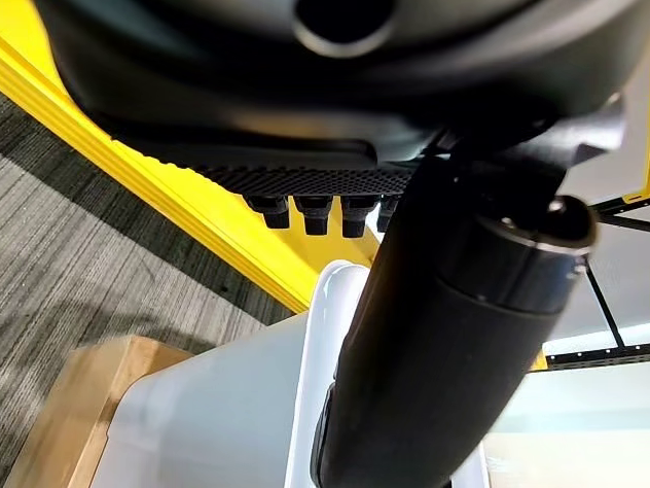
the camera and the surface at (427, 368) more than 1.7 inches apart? Yep
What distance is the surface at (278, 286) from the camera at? 23.0 inches
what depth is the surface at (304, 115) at 2.2 inches
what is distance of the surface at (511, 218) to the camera 2.0 inches
